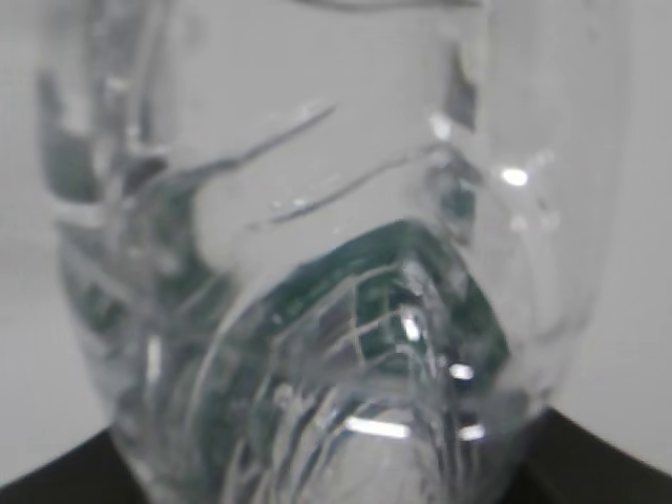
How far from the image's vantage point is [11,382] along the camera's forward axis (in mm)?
265

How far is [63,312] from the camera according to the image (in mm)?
276

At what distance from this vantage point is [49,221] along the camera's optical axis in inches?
10.15

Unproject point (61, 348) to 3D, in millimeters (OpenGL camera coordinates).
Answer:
(-150, -62, -282)

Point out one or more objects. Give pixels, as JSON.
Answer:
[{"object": "bottle", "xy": [315, 263]}]

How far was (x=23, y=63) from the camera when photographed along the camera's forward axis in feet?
0.75

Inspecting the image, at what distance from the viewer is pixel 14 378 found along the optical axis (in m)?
0.27

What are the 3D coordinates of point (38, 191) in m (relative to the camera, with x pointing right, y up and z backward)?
(-0.144, 0.020, -0.250)

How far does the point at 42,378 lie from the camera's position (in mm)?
278

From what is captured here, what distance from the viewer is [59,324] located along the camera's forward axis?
277 millimetres

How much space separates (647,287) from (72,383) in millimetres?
377

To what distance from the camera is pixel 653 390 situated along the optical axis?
1.160ft
